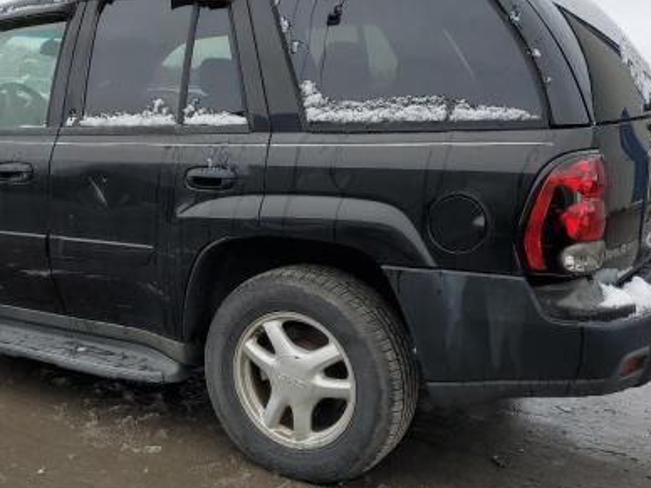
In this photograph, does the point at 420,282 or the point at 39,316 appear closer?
the point at 420,282

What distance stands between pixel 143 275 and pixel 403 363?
108cm

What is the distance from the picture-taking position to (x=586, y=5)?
9.97 ft

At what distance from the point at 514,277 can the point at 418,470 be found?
0.98m

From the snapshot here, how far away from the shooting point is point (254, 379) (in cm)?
295

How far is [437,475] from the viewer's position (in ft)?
9.82

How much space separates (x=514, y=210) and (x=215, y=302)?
48.8 inches

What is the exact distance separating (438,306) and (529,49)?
33.5 inches

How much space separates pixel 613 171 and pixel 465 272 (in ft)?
1.85

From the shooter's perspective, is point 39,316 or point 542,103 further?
point 39,316

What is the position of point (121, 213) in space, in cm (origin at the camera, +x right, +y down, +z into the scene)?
(-81, -12, 303)

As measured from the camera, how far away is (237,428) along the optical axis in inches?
115

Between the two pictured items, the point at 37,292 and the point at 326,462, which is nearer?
the point at 326,462

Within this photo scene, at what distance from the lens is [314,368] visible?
2.75 m

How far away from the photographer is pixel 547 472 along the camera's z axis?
3066mm

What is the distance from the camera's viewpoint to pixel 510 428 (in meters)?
3.46

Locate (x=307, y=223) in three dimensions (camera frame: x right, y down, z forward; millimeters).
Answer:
(-62, -69, 2673)

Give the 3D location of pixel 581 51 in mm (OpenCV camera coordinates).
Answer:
(826, -627, 2619)

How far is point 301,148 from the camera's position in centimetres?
271

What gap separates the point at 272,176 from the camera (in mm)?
2736

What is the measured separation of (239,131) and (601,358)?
1434mm
